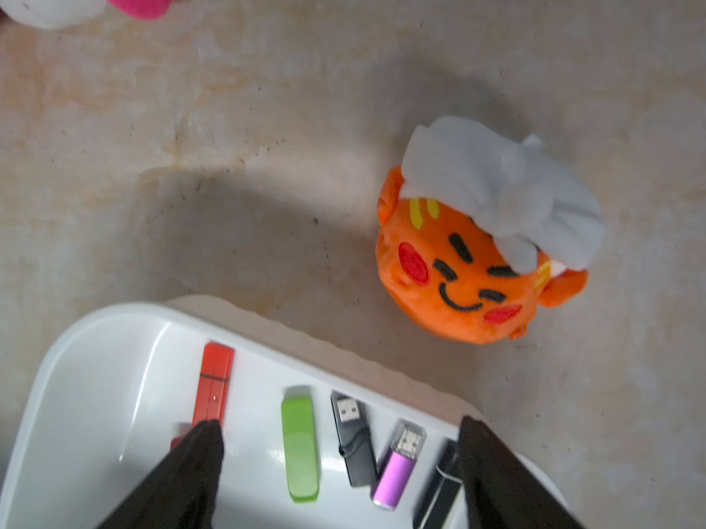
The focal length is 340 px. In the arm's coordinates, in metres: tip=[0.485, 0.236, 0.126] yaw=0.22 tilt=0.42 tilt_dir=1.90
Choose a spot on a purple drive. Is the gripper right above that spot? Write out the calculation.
Purple drive: pixel (396, 458)
Where the gripper would land: (336, 329)
Error right in the picture ≈ 0.037 m
Error up in the picture ≈ -0.072 m
Picture right, in the arm's axes = (cos(yaw), sin(yaw)) = (cos(0.22), sin(0.22)) = (0.976, 0.218)
Picture up, in the arm's axes = (-sin(yaw), cos(yaw)) = (-0.218, 0.976)
Move = error right × picture right + error up × picture up = 0.037 × (0.976, 0.218) + (-0.072) × (-0.218, 0.976) = (0.052, -0.062) m
Goal = tip + move = (0.485, 0.236) + (0.052, -0.062) = (0.537, 0.174) m
Distance to move = √(0.052² + (-0.062)²) = 0.081 m
Lined up (within 0.02 m)? 0.081 ≥ 0.02, so no
